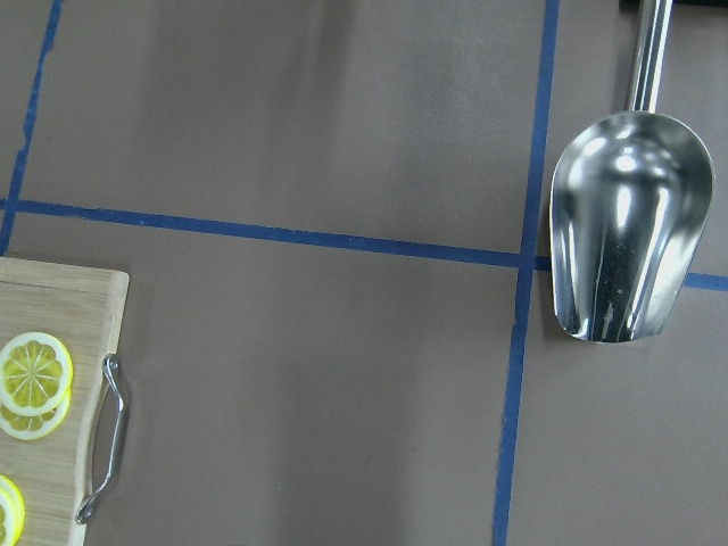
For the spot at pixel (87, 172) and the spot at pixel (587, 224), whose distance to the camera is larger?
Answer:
spot at pixel (87, 172)
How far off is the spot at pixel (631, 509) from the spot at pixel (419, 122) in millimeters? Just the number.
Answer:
304
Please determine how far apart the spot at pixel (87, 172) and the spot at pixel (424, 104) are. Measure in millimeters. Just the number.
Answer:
270
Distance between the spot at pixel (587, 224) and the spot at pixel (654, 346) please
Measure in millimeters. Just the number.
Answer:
97
